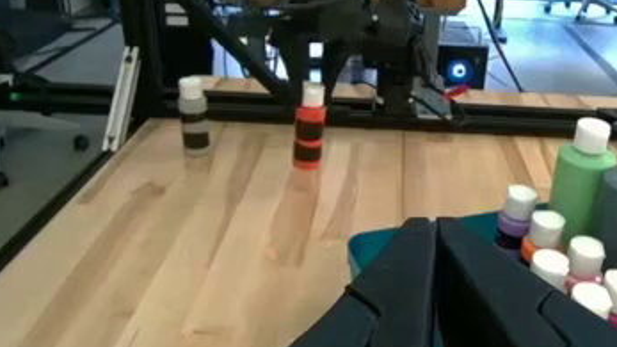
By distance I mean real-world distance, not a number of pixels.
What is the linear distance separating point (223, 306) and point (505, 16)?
4.365 meters

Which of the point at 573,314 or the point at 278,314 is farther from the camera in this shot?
the point at 278,314

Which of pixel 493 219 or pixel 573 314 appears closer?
pixel 573 314

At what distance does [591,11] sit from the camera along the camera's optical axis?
4.335m

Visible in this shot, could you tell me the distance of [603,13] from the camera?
14.088ft

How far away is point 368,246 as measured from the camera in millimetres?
491

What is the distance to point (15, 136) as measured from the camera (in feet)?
8.543

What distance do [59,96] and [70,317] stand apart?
0.481 meters

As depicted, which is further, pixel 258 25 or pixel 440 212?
pixel 440 212

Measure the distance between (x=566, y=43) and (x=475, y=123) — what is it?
11.138 feet

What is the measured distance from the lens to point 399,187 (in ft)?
2.283

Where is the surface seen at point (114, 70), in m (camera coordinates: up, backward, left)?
(0.532, -3.109, 0.980)

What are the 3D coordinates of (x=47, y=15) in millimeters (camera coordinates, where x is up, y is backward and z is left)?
(920, -3538, 1495)

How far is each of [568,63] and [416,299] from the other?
3.703m

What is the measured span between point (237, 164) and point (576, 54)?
3418 mm

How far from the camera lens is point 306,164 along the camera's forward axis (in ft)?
2.368

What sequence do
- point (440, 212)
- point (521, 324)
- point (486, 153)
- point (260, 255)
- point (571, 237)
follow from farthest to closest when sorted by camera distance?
point (486, 153) > point (440, 212) > point (260, 255) > point (571, 237) > point (521, 324)

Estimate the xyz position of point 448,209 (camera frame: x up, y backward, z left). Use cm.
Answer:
(-4.1, -64.9, -16.1)

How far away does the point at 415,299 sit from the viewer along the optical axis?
0.071 metres

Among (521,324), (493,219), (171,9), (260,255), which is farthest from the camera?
(171,9)

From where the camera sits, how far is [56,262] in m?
0.584

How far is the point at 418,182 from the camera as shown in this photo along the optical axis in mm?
704

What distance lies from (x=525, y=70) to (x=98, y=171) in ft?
9.821
